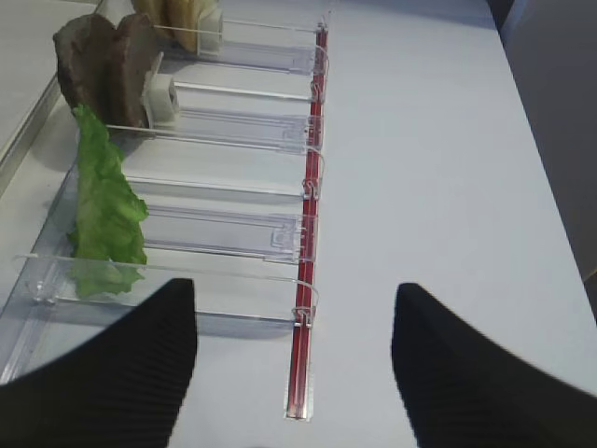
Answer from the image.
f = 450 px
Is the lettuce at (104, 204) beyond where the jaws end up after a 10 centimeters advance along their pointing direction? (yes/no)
yes

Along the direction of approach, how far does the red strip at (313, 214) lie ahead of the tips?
219 millimeters

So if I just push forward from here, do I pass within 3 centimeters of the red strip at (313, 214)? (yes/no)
no

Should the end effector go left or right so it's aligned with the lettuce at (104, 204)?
left

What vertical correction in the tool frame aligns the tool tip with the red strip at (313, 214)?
64 millimeters down

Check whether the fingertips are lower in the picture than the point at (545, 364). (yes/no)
no

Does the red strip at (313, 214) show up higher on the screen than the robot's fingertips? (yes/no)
yes

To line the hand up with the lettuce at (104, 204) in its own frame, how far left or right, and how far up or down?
110 millimeters left / 24 millimeters down

